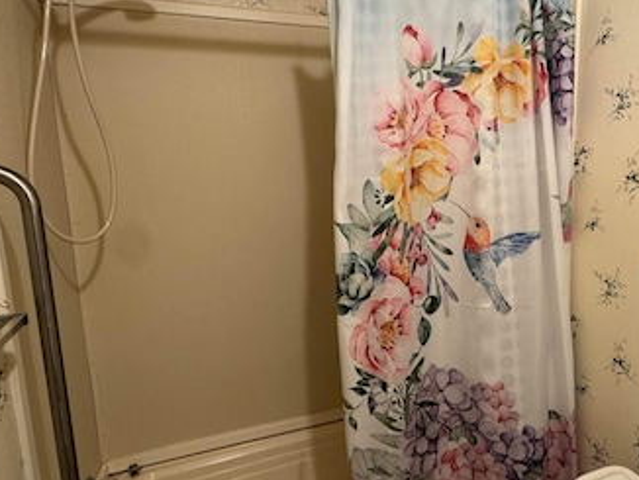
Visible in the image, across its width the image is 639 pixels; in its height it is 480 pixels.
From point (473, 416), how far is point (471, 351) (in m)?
0.18

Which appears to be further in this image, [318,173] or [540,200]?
[318,173]

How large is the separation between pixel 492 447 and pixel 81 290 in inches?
56.0

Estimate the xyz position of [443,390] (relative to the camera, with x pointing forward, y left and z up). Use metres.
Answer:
(1.14, -0.33, -0.39)

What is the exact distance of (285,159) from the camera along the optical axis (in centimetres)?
180

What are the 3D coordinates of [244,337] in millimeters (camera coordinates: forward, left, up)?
(1881, 263, -381)

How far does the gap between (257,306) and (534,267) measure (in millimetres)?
1119

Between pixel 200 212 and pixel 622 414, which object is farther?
pixel 200 212

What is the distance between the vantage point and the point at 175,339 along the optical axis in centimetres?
183

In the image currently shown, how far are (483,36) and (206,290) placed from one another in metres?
1.32

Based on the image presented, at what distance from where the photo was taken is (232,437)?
190 centimetres

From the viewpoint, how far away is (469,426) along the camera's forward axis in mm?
1160

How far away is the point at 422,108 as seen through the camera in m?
1.04

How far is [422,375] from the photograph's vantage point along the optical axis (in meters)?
1.12

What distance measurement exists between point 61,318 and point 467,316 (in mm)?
1163

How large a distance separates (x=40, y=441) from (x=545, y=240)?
4.18ft

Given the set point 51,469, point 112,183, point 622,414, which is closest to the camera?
point 622,414

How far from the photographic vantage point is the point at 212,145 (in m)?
1.75

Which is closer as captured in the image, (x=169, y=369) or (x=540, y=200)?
(x=540, y=200)

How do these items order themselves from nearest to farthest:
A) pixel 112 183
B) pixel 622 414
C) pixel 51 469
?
pixel 622 414 → pixel 51 469 → pixel 112 183

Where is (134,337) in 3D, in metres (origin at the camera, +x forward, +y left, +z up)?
(1.80, 0.62, -0.35)

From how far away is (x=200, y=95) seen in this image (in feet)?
5.63

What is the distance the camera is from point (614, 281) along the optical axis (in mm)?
1005
